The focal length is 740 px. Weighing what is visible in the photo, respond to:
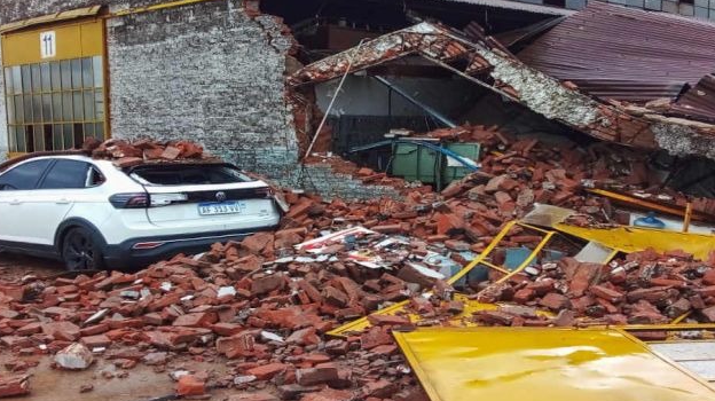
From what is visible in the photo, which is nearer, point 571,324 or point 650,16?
point 571,324

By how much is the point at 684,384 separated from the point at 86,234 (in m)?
6.09

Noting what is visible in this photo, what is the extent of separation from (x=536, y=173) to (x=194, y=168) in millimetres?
4053

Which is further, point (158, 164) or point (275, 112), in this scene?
point (275, 112)

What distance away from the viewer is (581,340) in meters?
4.48

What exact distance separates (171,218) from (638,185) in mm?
5300

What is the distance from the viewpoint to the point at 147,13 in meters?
12.5

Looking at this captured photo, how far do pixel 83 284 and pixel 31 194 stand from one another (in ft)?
7.02

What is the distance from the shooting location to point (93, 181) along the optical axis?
316 inches

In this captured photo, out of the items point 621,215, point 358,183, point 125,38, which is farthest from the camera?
point 125,38

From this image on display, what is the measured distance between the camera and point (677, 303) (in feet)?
17.5

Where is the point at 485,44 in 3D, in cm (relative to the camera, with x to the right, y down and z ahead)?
(177, -217, 1010)

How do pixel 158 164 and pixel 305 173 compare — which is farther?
pixel 305 173

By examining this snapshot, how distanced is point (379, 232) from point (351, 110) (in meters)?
4.14

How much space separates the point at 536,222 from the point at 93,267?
15.0 feet

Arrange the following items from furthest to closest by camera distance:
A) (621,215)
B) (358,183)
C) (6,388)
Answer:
(358,183) > (621,215) > (6,388)

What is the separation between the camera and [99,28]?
13521mm

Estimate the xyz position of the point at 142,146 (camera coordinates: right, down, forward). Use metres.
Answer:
(-2.87, -0.73, 9.99)

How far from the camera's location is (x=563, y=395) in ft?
11.9

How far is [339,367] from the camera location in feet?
15.7

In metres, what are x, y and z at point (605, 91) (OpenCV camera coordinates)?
(3.55, -1.56, 10.38)

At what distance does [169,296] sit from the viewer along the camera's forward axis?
6392 millimetres

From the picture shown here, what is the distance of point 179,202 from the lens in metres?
7.73
